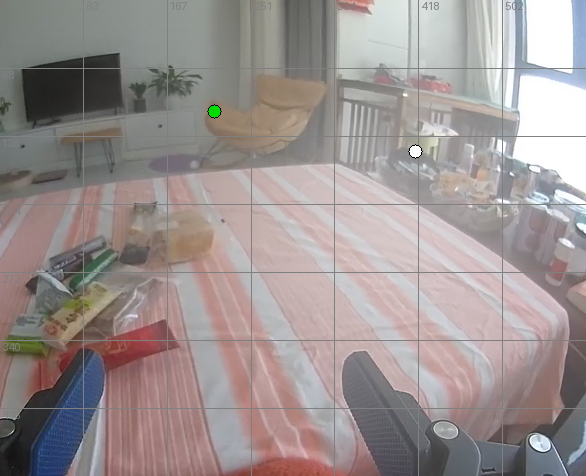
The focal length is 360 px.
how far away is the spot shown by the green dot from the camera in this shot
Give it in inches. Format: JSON {"answer_in": 90.9}
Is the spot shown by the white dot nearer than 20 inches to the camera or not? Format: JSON {"answer": false}
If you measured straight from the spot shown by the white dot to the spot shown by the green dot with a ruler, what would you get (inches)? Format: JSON {"answer_in": 63.5}
